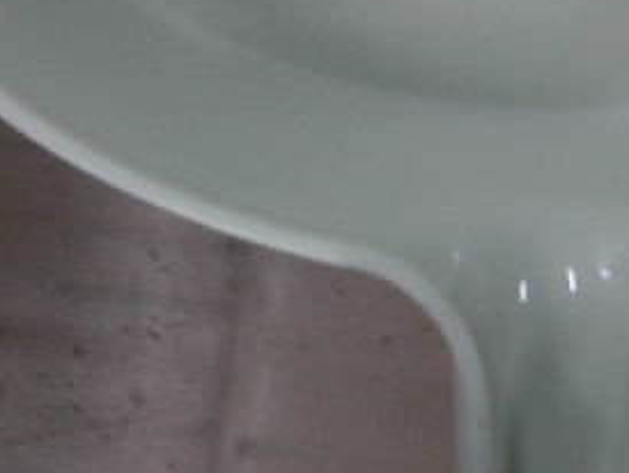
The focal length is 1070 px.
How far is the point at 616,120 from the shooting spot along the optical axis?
0.619ft

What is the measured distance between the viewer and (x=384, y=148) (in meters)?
0.18

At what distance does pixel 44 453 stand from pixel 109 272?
61 millimetres

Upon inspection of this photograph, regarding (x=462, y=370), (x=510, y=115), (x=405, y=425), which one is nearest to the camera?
(x=462, y=370)

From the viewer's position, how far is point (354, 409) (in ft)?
1.06

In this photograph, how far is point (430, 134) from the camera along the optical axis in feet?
0.62

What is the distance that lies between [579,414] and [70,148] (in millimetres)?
82

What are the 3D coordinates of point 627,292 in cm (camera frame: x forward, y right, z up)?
(14.7, 4.4, -0.8)

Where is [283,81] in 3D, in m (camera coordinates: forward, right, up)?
(0.199, -0.006, 0.029)

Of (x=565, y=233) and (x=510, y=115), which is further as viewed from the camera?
(x=510, y=115)

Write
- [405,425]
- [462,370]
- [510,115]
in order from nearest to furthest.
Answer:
[462,370], [510,115], [405,425]

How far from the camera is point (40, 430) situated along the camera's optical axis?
1.103ft

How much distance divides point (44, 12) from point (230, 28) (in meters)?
0.03

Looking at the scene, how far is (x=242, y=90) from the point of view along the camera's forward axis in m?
0.20

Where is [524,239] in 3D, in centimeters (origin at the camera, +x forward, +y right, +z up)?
(15.7, 3.1, -0.1)

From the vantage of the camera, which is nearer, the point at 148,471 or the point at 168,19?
the point at 168,19

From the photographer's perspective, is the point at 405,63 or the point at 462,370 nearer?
the point at 462,370

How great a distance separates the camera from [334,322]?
317mm

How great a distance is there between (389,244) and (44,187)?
0.592 feet

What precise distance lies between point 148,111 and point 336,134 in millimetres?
32

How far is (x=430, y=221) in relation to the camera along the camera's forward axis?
0.528 feet

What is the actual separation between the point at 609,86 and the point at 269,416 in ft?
0.56

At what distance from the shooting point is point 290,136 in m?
0.18
